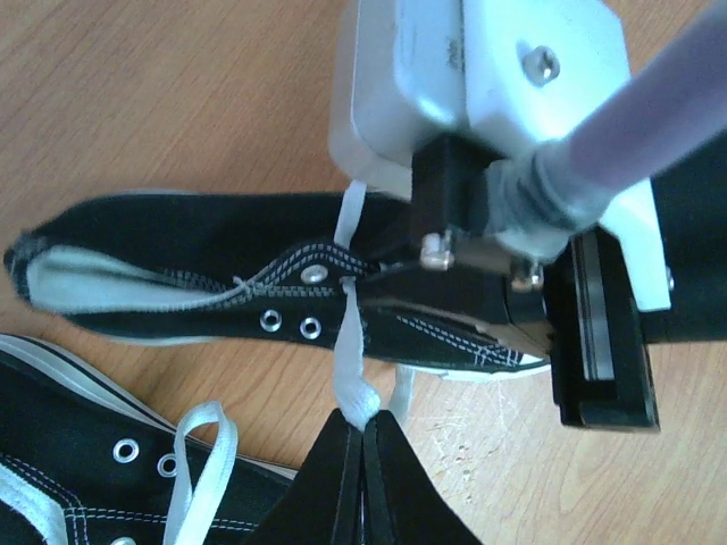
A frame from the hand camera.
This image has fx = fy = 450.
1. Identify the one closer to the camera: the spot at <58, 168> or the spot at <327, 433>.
Looks like the spot at <327, 433>.
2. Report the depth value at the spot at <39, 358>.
The spot at <39, 358> sits about 0.17 meters away.
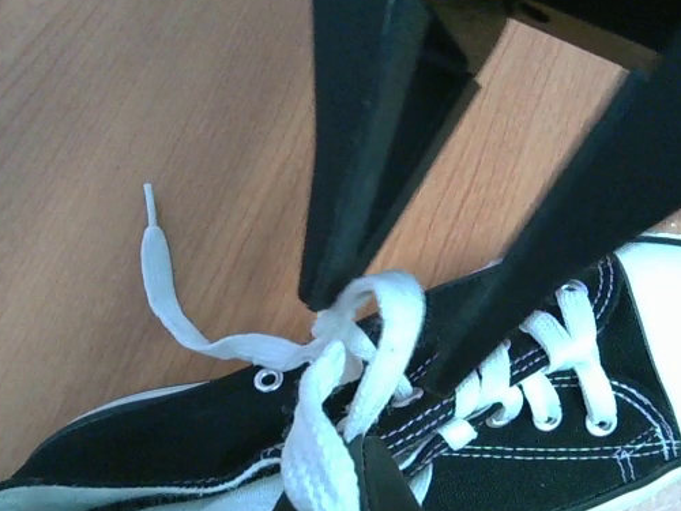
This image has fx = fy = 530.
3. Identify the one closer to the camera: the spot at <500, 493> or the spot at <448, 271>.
Looks like the spot at <500, 493>.
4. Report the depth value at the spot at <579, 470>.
The spot at <579, 470> sits about 0.16 meters away.
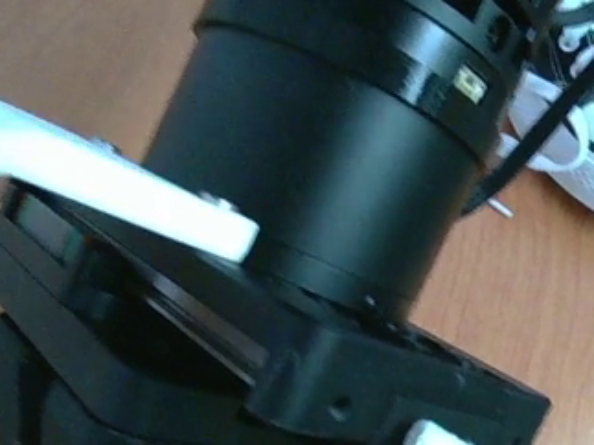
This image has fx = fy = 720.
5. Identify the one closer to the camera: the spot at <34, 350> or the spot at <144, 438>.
Looks like the spot at <144, 438>.
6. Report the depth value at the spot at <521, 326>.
The spot at <521, 326> sits about 0.31 meters away.
